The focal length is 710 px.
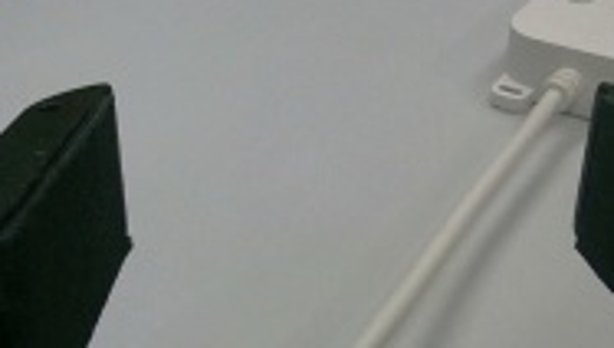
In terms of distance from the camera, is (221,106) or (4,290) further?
(221,106)

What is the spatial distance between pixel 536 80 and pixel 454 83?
4.1 centimetres

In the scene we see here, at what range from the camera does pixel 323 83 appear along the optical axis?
33.4cm

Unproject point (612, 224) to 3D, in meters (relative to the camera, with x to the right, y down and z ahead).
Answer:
(0.045, 0.008, 0.106)

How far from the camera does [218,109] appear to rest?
0.324 m

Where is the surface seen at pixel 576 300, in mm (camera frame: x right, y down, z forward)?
(81, 38, 216)

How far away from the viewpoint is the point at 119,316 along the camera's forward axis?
23.1cm

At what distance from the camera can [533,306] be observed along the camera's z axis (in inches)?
8.52

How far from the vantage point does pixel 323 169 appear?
0.282m

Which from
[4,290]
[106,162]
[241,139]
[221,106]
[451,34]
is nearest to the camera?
[4,290]

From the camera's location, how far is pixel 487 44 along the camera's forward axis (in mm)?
349

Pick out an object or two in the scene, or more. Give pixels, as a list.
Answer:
- cord (379,326)

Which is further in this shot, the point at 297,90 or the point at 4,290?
the point at 297,90

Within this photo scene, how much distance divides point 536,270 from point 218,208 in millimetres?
116

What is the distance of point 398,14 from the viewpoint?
1.257 ft

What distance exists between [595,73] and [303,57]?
0.462ft

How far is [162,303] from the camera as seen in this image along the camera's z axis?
0.766 feet
